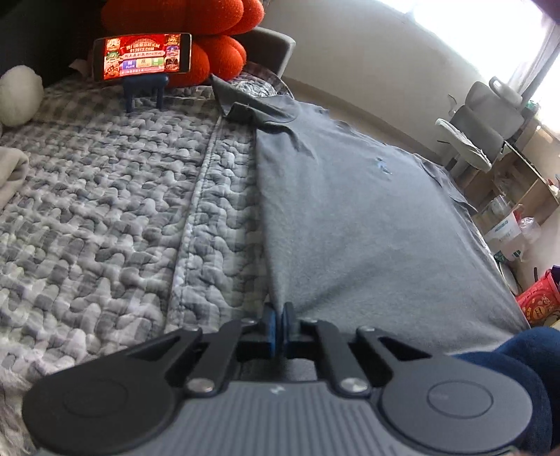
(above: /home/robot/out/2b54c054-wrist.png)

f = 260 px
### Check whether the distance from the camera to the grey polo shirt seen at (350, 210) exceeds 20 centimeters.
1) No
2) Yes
2

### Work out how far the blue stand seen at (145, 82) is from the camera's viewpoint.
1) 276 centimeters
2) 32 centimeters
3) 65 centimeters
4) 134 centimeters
2

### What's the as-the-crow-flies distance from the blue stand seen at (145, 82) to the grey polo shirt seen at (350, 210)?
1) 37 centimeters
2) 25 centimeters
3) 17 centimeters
1

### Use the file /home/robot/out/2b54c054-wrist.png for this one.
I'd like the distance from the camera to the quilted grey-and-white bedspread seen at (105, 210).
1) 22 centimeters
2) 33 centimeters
1

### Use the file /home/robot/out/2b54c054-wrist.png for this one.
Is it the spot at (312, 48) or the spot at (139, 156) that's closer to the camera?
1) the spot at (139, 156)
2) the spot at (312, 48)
1

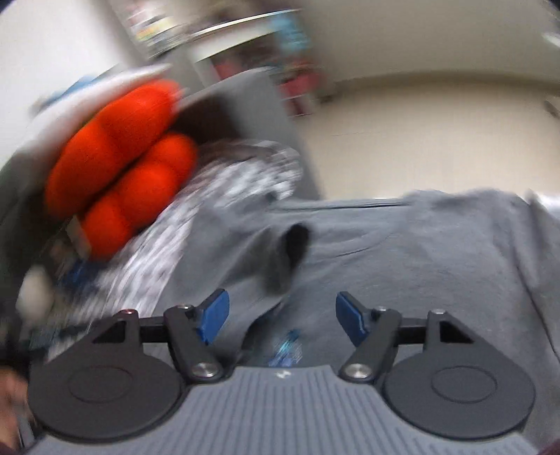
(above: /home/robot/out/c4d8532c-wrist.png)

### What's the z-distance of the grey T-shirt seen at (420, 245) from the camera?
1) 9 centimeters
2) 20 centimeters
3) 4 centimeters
2

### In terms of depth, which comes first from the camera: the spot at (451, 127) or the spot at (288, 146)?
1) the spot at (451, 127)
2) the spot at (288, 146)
2

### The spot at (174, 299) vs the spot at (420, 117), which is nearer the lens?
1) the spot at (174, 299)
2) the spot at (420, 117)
1

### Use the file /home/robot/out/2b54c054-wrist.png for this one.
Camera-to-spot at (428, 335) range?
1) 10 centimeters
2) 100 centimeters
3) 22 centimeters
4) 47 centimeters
3

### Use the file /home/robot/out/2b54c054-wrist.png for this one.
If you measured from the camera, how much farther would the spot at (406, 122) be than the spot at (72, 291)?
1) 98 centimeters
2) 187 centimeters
2

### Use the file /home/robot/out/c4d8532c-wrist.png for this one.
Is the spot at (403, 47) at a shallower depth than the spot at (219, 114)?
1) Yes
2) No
2

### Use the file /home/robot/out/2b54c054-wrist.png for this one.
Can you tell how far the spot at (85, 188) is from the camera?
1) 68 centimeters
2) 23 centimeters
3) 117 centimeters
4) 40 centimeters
2

